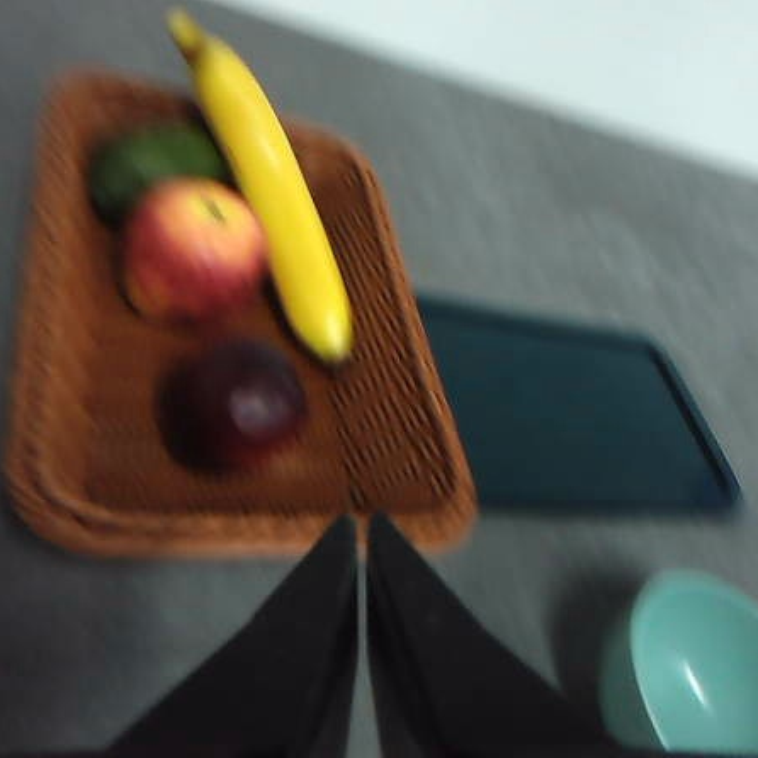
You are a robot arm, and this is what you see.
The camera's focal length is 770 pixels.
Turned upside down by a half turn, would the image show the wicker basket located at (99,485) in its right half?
yes
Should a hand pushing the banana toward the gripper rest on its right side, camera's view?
no
